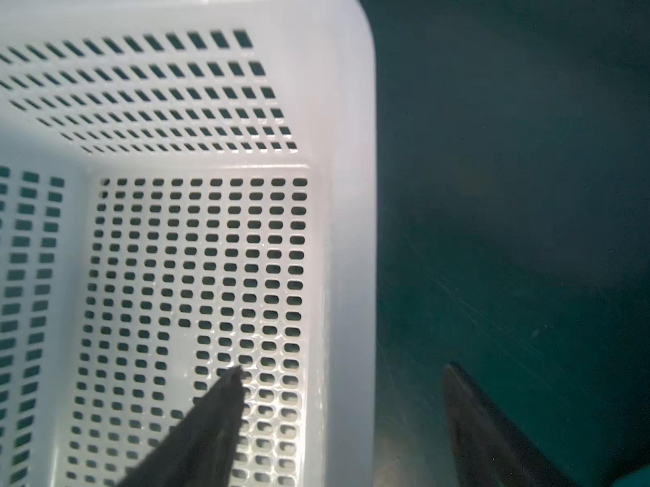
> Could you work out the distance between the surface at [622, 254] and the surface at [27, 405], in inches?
Around 14.7 in.
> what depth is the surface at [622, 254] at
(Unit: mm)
About 156 mm.
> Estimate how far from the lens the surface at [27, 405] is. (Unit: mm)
Roughly 183 mm.
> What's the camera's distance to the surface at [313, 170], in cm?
About 17.8 cm from the camera.
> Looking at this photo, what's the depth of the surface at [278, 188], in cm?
18.1 cm, roughly.
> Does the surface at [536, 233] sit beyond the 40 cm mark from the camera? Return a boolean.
false
